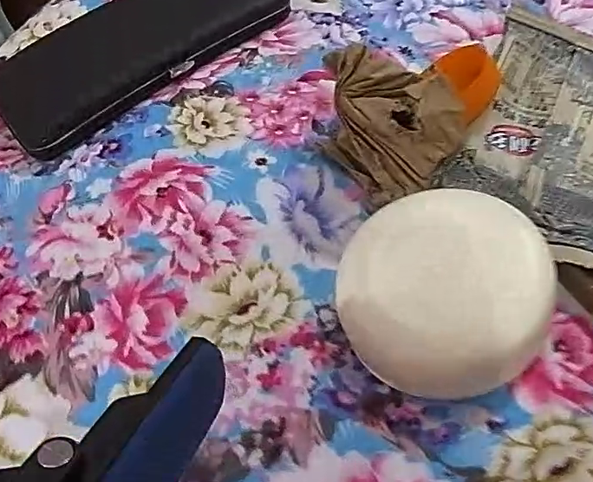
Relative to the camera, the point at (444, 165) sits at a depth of eighteen centimetres.
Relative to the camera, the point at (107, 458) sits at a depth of eight centimetres.
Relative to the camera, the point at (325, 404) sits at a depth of fourteen centimetres.
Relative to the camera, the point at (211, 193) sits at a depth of nineteen centimetres.
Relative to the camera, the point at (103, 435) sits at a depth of eight centimetres.
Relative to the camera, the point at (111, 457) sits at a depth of eight centimetres.
